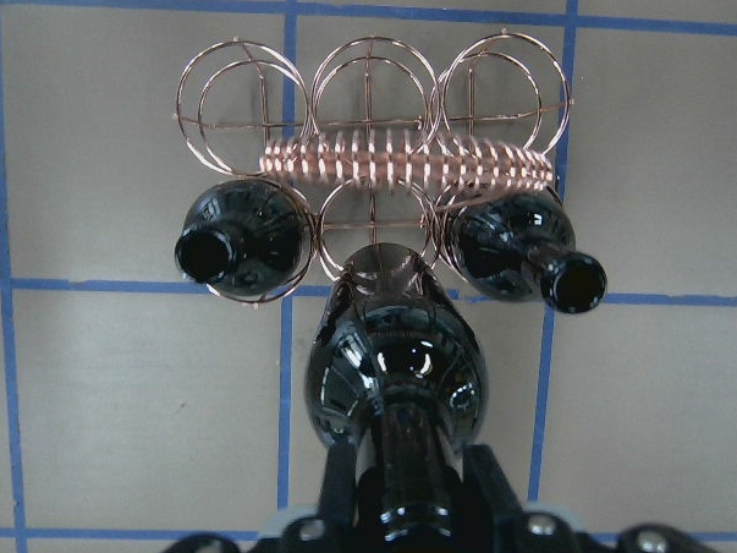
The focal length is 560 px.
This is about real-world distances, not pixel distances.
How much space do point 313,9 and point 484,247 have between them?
265 millimetres

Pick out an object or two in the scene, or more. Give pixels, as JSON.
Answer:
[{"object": "basket", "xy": [401, 165]}]

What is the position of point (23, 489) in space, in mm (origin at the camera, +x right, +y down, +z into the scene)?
(-316, 196, 520)

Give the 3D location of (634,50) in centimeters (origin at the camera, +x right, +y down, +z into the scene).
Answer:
(22.6, -19.1, 47.2)

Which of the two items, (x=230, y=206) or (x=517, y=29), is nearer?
(x=230, y=206)

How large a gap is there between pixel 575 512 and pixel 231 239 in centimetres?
46.2

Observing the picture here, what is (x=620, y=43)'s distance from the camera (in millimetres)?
471

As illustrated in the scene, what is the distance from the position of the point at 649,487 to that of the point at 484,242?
36.4 centimetres

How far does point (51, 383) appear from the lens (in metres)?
0.504

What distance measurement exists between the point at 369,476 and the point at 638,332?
449 mm

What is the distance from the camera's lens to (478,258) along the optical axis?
1.109 ft

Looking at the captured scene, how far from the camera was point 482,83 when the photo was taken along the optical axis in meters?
0.472

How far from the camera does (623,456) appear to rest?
0.534 meters

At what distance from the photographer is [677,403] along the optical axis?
1.727 feet

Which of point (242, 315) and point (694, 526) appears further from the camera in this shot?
point (694, 526)

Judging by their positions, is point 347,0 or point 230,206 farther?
point 347,0

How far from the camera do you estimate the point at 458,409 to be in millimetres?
201

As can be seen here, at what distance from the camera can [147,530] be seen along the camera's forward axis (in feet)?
1.740
